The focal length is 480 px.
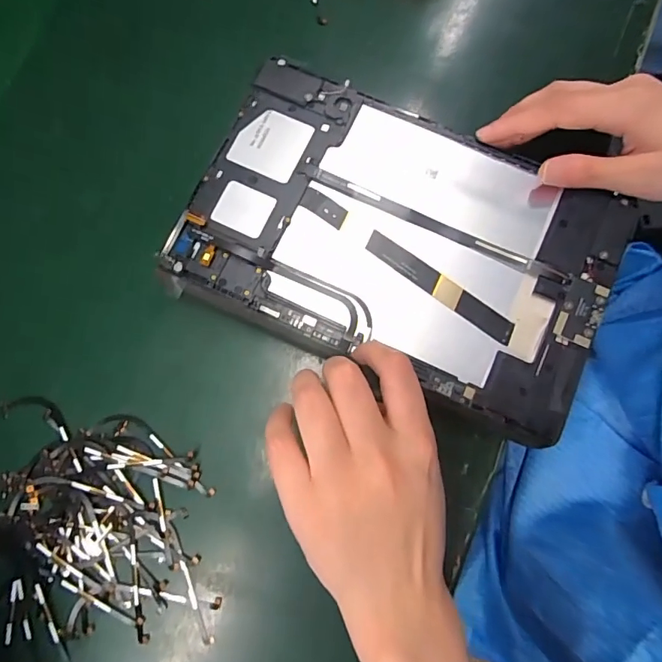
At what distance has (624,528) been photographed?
0.32 m

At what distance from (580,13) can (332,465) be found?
1.199 feet

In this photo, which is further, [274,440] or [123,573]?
[123,573]

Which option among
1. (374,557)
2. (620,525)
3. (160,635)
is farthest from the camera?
(620,525)

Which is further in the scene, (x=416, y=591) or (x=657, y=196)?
(x=657, y=196)

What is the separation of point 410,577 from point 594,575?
15.6 centimetres

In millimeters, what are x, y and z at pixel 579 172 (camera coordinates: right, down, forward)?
(141, -90, 270)

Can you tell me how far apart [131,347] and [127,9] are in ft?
0.80

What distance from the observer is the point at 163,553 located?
0.896ft

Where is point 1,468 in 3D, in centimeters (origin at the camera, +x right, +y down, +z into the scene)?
(-19.5, 8.1, 28.2)

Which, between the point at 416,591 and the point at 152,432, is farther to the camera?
the point at 152,432

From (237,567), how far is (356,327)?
0.15 metres

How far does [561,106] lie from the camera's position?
267 millimetres

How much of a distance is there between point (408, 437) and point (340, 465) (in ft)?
0.11

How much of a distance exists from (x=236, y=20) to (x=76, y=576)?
0.38 meters

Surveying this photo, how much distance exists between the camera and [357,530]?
205 mm

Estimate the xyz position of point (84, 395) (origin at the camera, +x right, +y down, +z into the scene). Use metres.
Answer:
(-0.152, 0.040, 0.295)

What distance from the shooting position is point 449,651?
8.10 inches

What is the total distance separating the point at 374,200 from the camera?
0.28 meters

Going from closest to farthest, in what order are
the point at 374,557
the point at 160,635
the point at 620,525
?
the point at 374,557 < the point at 160,635 < the point at 620,525

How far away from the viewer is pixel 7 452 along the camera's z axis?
28.4 cm

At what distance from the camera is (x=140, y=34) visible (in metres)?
0.34

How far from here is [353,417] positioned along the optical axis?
214mm
